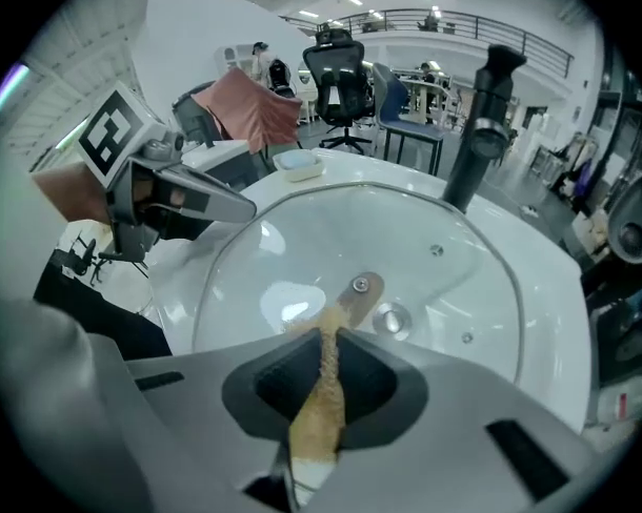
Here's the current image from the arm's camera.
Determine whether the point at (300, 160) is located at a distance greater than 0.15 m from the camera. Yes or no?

yes

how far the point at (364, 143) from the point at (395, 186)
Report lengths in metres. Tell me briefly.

About 1.798 m.

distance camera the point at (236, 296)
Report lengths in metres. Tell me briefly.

0.149 m.

